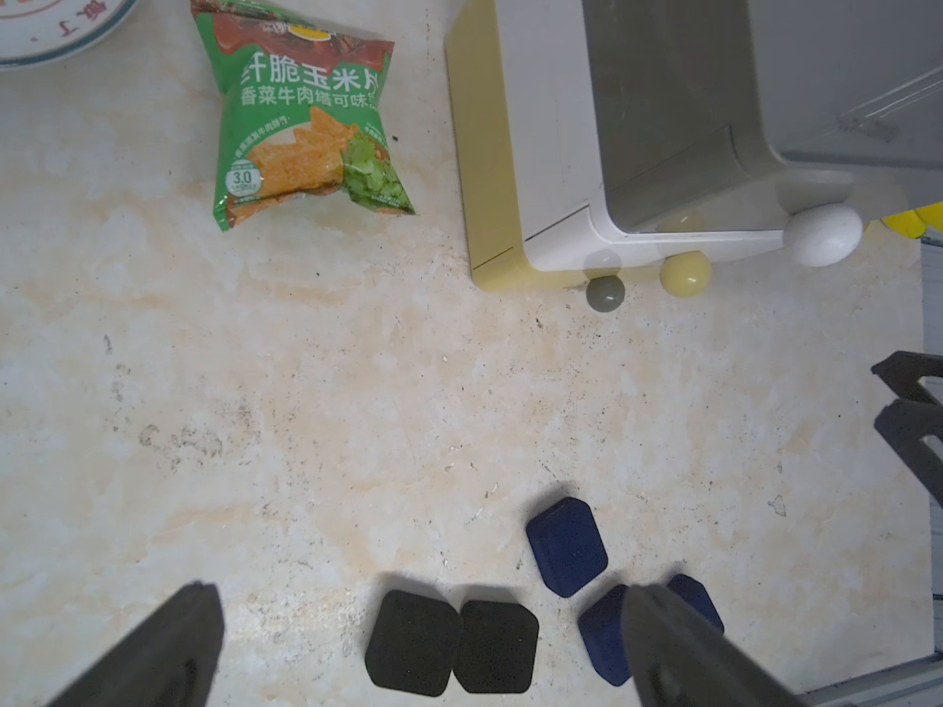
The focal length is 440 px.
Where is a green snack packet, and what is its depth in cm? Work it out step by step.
Position in the image: (300, 79)
Opposite edges: (223, 108), (381, 91)
Size in the image = √((381 - 223)² + (108 - 91)²) = 159 px
Physical size ≈ 9.6 cm
Distance from the camera = focal length · physical size / size in the image = 440 · 9.6 / 159 = 26.6 cm
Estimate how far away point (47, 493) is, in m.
0.25
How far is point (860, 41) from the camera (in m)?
0.18
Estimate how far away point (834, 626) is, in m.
0.48
